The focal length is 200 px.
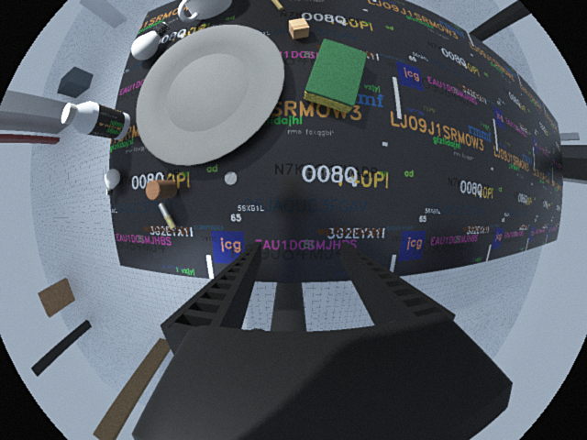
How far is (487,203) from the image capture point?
0.267 metres

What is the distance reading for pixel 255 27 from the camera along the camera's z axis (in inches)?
8.22

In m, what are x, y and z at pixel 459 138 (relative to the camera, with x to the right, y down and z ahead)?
(0.302, -0.148, 0.245)

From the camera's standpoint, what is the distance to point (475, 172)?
256 mm

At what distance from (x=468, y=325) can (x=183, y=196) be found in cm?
291.6

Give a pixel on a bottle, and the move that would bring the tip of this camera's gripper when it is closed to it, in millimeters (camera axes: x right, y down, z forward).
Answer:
(102, 123), offset (-301, -174, 20)

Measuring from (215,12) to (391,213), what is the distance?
0.472m

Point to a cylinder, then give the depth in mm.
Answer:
(160, 190), 215 mm

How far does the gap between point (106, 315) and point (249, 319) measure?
1967 mm

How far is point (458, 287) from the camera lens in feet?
4.372

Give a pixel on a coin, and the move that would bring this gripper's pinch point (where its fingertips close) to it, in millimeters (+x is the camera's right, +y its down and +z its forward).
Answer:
(230,178), offset (-92, -82, 105)

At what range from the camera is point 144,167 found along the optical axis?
0.250m

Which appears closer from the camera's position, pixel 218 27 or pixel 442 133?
pixel 218 27

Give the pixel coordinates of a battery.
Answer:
[167,216]

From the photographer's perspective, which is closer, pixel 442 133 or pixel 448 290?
pixel 442 133

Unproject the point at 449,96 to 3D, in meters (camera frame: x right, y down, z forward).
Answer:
(0.291, -0.230, 0.230)

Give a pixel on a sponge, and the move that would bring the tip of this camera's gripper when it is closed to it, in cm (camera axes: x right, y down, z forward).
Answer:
(336,76), offset (4.9, -21.1, 5.3)

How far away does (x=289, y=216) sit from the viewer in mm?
268

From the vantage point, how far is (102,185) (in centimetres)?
112.1

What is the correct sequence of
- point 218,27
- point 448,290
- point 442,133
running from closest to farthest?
point 218,27 → point 442,133 → point 448,290

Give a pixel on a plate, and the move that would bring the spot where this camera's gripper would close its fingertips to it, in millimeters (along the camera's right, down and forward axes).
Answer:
(209,93), offset (-130, -211, 78)

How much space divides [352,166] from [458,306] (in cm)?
220.1

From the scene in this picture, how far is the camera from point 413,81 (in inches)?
8.97
